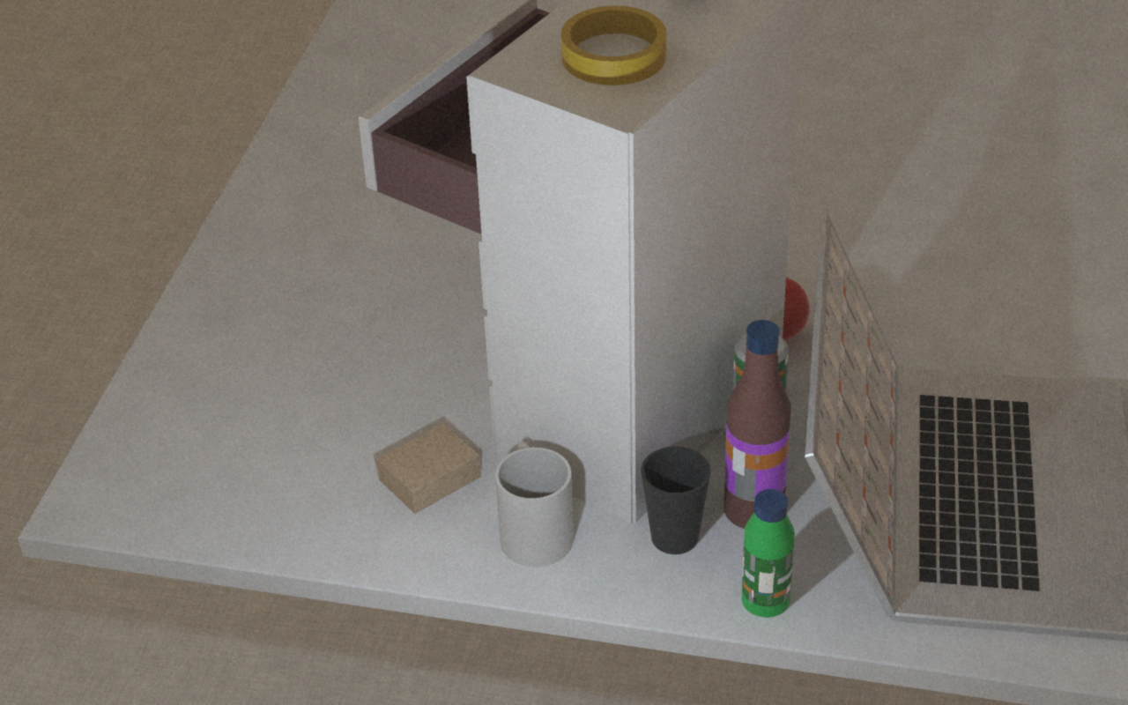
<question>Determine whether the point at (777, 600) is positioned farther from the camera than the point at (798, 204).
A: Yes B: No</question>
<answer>B</answer>
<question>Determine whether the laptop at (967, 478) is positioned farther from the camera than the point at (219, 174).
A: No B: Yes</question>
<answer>A</answer>
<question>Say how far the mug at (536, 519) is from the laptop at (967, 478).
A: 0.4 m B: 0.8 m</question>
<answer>A</answer>
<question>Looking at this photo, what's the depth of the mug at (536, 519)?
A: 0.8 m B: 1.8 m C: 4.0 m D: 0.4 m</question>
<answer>B</answer>
